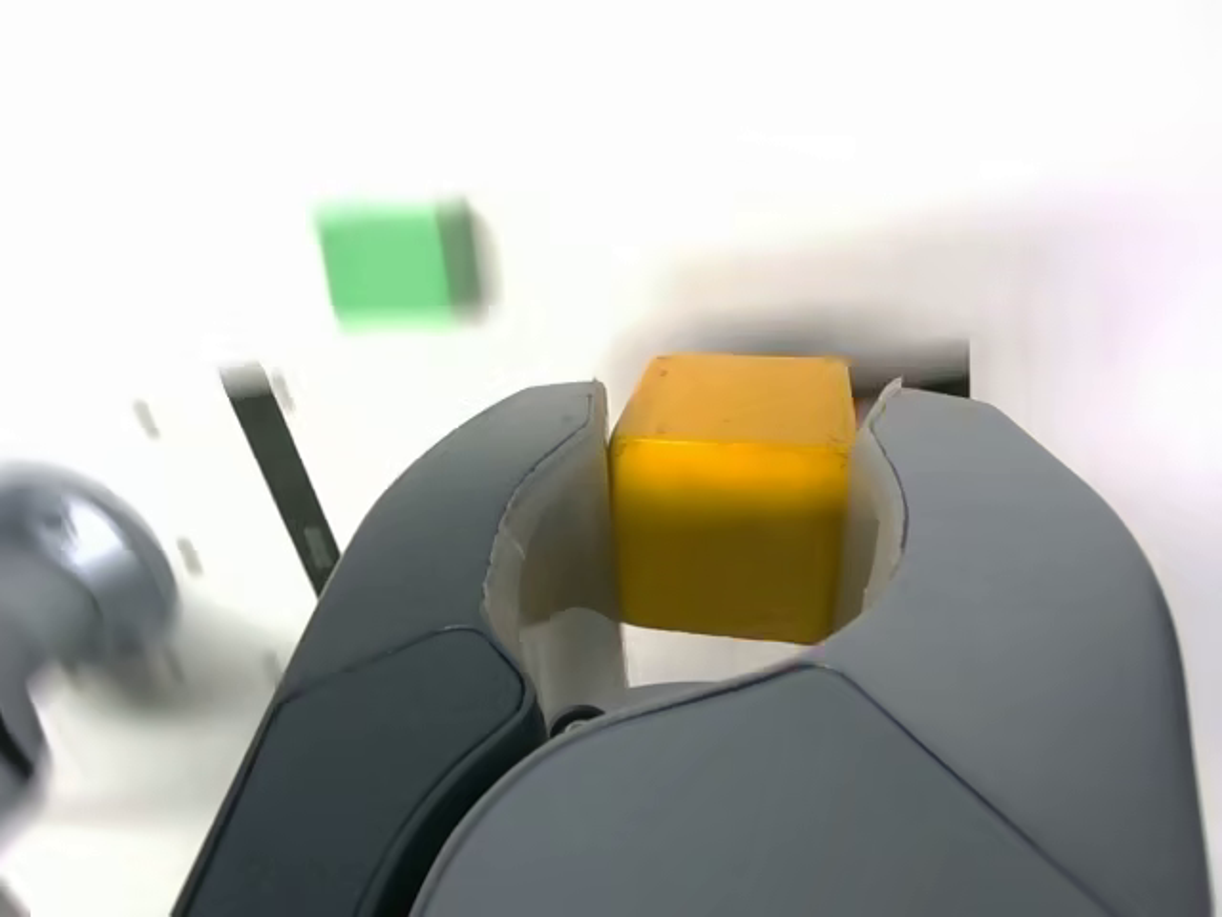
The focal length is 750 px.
Can you estimate how wide the green block actually is in cm? No need to be exact. 4
Give an estimate of the overall length of the green block. [cm] No need to be exact. 5
Checking: how far is the green block from my camera right now in cm? No need to be exact. 24
